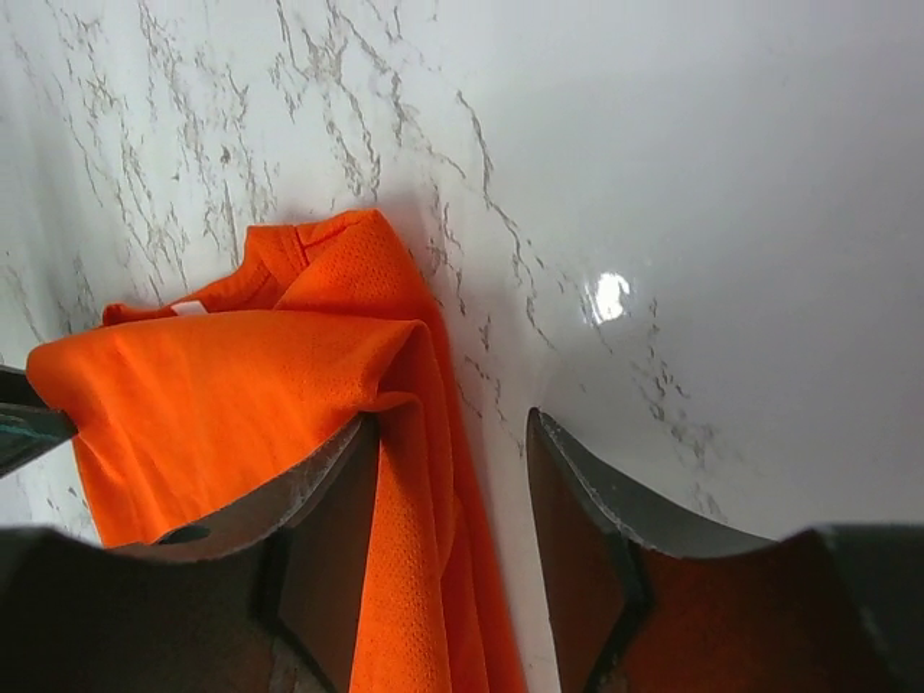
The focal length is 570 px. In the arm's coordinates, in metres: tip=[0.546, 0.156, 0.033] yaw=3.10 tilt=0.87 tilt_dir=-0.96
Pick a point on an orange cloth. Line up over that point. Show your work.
Orange cloth: pixel (191, 407)
Going straight down, the gripper lands at: (486, 410)
Error right in the picture ≈ -0.114 m
Error up in the picture ≈ -0.015 m
Picture right, in the arm's axes = (cos(yaw), sin(yaw)) = (cos(3.10), sin(3.10)) = (-0.999, 0.042)
Picture up, in the arm's axes = (-sin(yaw), cos(yaw)) = (-0.042, -0.999)
Move = error right × picture right + error up × picture up = -0.114 × (-0.999, 0.042) + (-0.015) × (-0.042, -0.999) = (0.115, 0.010) m
Goal = tip + move = (0.546, 0.156) + (0.115, 0.010) = (0.661, 0.166) m
Length of the move = √(0.115² + 0.010²) = 0.115 m
Already lined up (within 0.02 m)? 0.115 ≥ 0.02, so no
